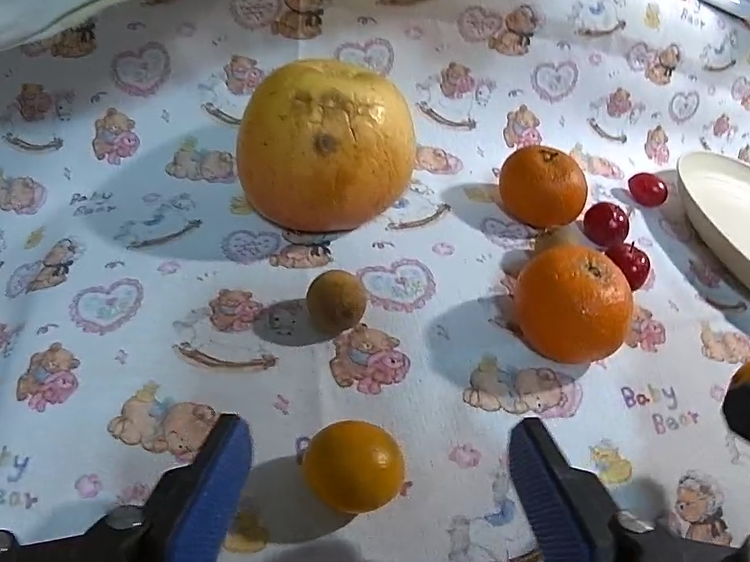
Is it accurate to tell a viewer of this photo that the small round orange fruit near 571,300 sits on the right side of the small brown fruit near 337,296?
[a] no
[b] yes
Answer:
[b]
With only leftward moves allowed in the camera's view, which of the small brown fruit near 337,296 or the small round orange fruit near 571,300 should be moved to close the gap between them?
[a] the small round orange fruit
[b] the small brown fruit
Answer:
[a]
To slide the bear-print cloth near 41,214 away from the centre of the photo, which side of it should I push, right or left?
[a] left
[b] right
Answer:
[b]
